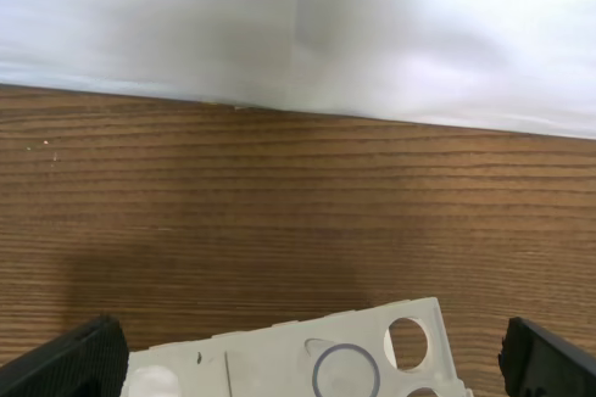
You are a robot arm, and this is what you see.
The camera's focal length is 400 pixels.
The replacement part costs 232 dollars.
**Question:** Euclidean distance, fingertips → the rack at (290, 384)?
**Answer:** 45 mm

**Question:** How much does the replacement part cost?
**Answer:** 232 dollars

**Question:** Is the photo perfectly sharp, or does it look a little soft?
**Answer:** The photo looks a little soft, with fine details slightly blurred.

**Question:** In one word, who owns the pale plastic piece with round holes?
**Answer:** Unknown

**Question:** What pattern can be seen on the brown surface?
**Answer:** It has a wood grain pattern of dark and light streaks running roughly from side to side.

